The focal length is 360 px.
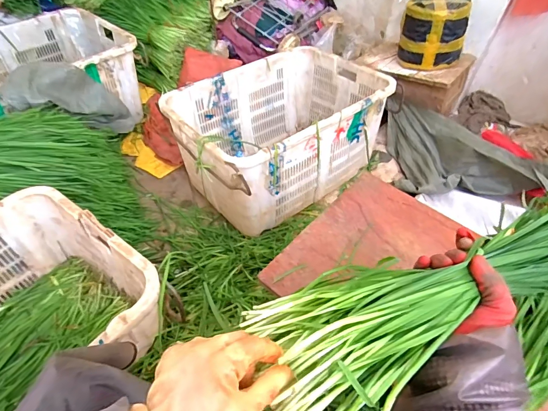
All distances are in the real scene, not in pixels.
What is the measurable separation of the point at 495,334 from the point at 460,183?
3.576ft

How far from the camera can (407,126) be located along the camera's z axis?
1489 millimetres

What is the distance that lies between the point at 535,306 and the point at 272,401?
552mm

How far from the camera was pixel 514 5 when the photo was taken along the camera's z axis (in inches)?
58.25

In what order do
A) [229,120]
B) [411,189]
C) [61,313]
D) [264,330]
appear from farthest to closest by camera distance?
[229,120]
[411,189]
[61,313]
[264,330]

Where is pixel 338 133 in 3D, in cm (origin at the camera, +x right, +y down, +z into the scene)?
(20.5, -22.9, 112.9)

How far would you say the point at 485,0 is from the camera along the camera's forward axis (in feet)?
4.634

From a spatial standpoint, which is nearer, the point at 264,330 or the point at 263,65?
the point at 264,330

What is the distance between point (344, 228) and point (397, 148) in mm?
851

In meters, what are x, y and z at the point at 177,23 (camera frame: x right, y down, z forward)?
(-0.451, -0.854, 1.671)

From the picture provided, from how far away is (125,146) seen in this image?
1.509m

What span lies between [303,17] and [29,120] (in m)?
1.270

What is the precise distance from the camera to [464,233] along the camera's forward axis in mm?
415

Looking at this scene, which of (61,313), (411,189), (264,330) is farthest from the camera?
(411,189)

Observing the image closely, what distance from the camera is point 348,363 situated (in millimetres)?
334

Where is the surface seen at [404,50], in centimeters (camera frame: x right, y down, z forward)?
(52.6, -62.4, 143.2)

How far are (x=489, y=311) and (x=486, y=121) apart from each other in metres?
1.563

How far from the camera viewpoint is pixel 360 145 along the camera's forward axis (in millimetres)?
1262

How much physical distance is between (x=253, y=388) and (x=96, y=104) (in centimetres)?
130.1

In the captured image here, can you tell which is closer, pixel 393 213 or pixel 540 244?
pixel 540 244

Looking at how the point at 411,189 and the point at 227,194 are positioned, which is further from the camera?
the point at 411,189

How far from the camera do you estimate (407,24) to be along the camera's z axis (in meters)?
1.377

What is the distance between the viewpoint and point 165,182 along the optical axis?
139.3 cm
